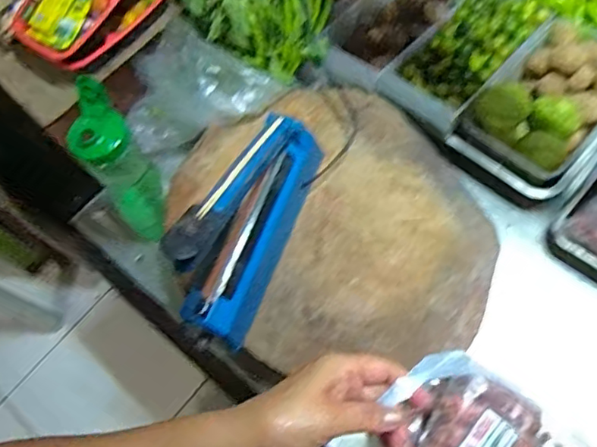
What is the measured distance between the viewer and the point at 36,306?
1602 mm

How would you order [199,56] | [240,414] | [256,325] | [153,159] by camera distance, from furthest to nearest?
[153,159] > [199,56] > [256,325] > [240,414]

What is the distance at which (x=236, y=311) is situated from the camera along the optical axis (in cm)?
66.5

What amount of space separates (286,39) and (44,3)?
34.9cm

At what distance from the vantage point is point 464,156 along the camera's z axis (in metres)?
0.796

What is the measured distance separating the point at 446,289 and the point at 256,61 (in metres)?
0.409

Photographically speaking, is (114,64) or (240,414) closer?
(240,414)

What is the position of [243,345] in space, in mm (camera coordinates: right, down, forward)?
(-68, 151, 710)

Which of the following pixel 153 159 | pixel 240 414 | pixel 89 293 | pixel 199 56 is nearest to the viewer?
pixel 240 414

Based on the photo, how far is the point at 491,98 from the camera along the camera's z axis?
0.771m

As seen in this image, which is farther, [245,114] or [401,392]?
[245,114]

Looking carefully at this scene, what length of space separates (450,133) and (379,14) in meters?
0.259

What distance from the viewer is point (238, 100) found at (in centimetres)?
79.9

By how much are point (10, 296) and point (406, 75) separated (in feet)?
4.274

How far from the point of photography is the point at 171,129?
2.957 feet

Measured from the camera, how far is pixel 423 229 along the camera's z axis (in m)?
0.737

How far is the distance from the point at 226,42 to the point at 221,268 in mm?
350

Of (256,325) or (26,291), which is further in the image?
(26,291)

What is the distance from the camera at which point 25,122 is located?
1112 millimetres

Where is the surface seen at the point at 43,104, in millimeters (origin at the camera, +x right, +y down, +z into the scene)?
(-412, -192, 932)

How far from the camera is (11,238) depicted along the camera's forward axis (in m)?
1.492

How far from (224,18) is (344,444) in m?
0.598

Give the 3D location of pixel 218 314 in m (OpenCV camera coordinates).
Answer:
(-0.091, 0.105, 0.655)
